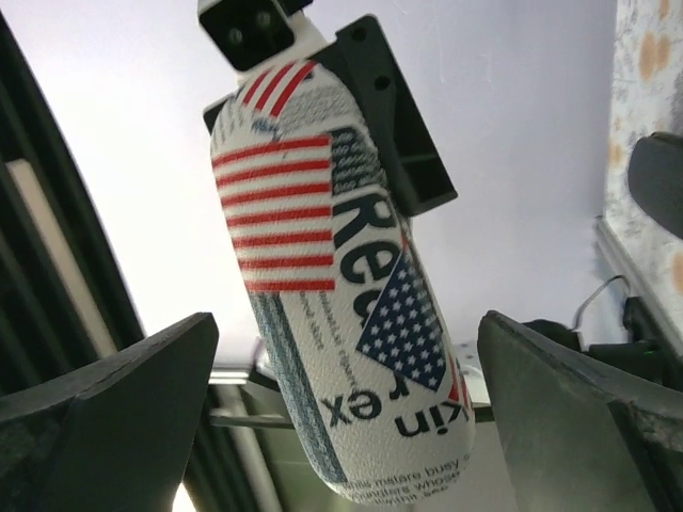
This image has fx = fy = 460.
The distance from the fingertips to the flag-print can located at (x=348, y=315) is 5 millimetres.
